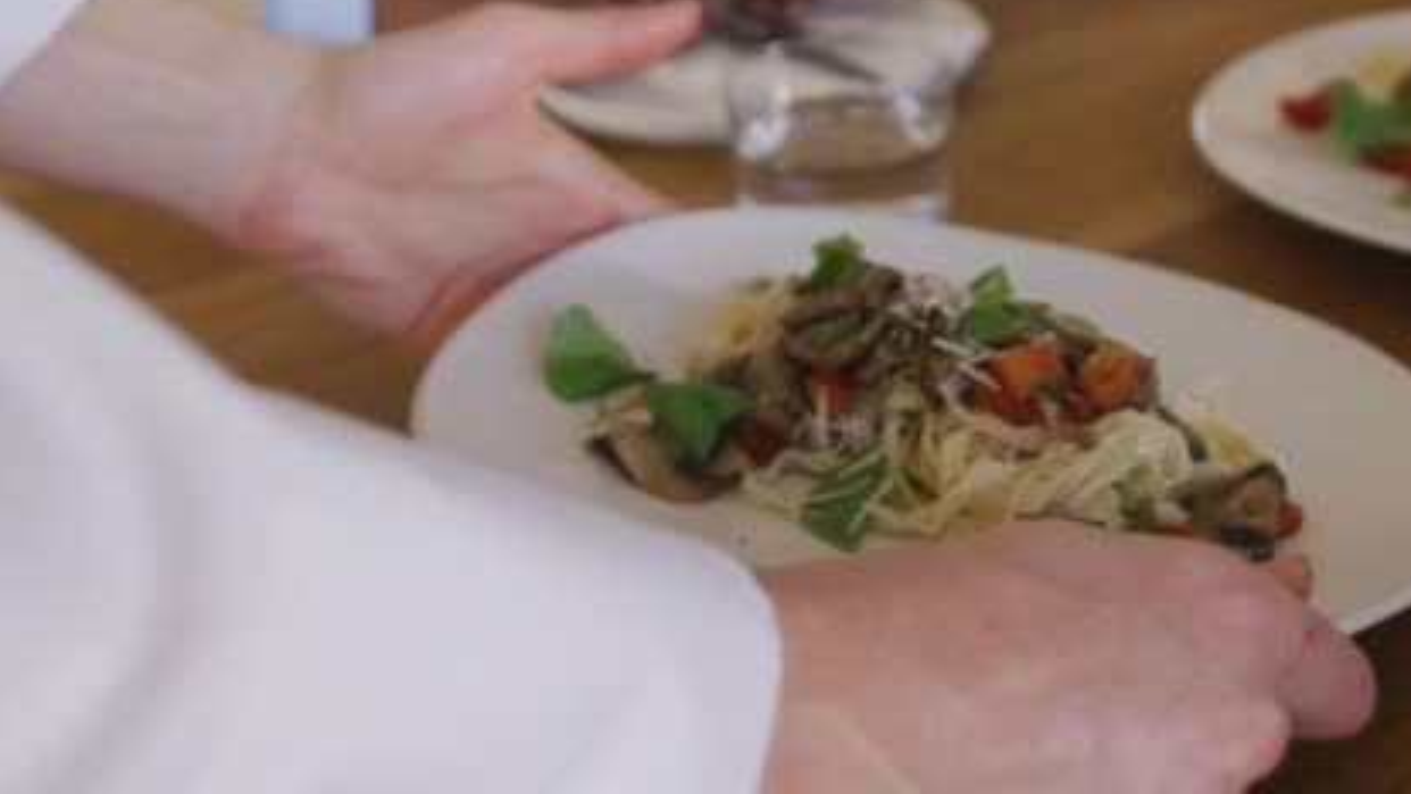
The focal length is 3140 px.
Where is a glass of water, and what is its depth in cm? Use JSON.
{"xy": [840, 134], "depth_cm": 108.4}
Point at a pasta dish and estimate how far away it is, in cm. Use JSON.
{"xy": [921, 417], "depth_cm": 88.9}
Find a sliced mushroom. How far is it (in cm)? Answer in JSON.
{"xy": [652, 465], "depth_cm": 87.6}
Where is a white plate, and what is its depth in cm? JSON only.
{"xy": [1201, 335], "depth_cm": 93.7}
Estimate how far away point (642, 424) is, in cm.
88.8
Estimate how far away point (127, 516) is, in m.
0.636
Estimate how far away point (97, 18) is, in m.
0.954
